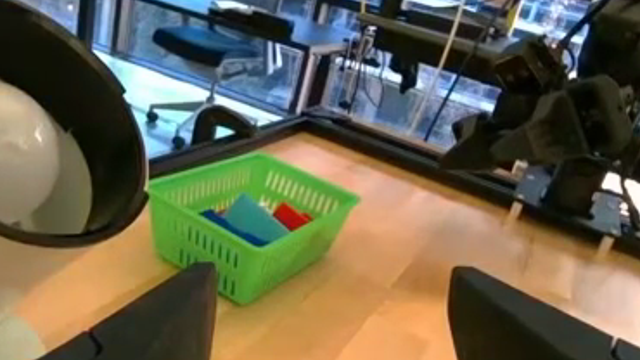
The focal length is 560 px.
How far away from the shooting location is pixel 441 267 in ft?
1.750

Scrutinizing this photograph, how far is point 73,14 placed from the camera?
160.61 inches

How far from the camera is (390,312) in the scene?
43.6 centimetres

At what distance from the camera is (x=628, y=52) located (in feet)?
1.780

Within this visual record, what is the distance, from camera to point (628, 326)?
51.9 cm

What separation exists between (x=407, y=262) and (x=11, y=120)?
0.387 m

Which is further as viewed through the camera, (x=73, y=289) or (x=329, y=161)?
(x=329, y=161)

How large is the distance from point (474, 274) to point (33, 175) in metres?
0.177

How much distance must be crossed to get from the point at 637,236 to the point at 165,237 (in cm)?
56.1

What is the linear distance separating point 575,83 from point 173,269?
1.220 feet

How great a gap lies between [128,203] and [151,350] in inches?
6.34

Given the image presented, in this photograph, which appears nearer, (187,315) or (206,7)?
(187,315)

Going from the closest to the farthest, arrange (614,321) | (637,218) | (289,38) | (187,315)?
(187,315)
(614,321)
(637,218)
(289,38)

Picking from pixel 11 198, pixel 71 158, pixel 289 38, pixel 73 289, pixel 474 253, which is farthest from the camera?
pixel 289 38

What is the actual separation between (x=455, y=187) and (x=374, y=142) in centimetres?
12.9

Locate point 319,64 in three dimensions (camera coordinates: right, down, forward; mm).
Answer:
(-9, -480, 2360)

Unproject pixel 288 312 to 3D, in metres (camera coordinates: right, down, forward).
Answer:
(-0.024, 0.095, 0.400)

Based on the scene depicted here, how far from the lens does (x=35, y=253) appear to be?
180mm

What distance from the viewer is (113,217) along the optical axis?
0.219m

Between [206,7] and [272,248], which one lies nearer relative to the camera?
[272,248]

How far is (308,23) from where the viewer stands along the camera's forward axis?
250.8 centimetres

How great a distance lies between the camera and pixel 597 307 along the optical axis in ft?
1.758

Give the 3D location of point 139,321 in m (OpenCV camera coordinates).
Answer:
(-0.025, 0.020, 0.076)
